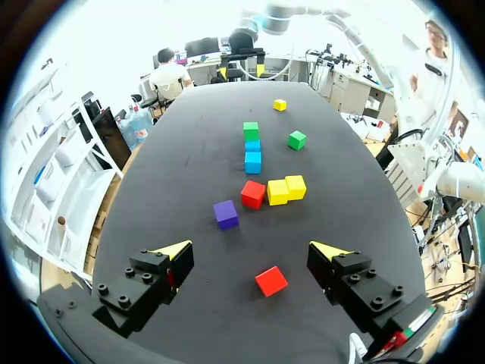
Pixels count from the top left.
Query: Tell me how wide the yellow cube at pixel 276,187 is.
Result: Close to 3.3 centimetres.
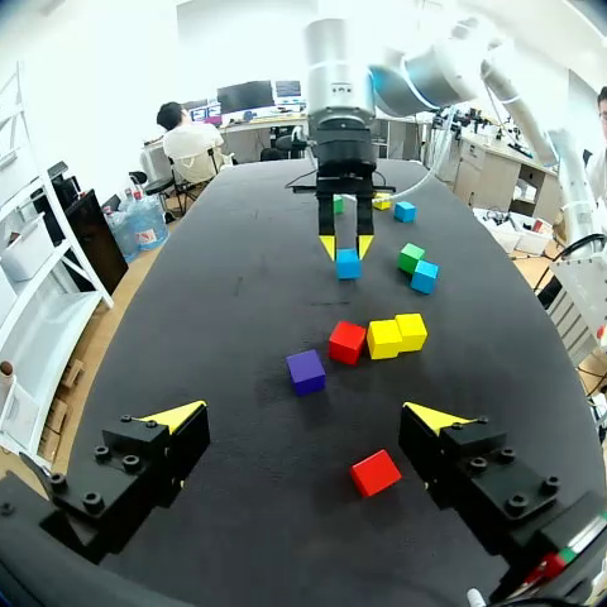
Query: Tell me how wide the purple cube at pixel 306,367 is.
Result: Close to 3.1 centimetres.
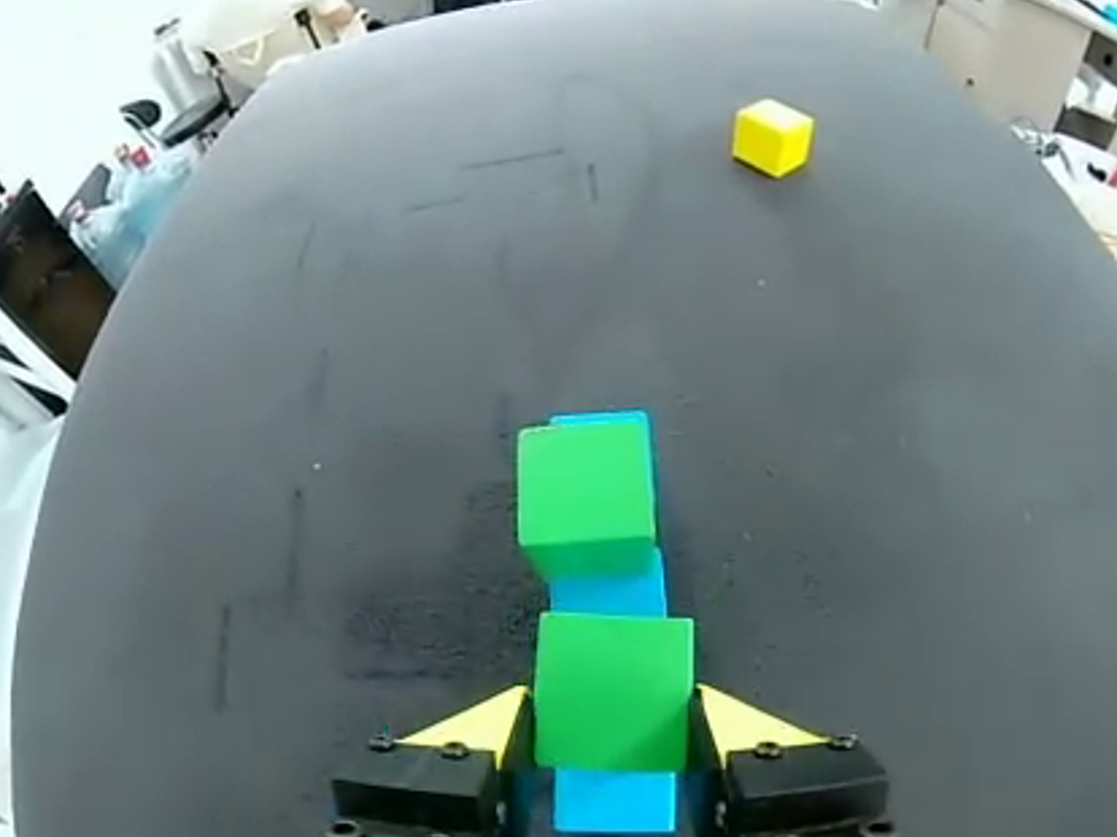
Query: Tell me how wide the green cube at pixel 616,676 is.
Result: Close to 3.1 centimetres.
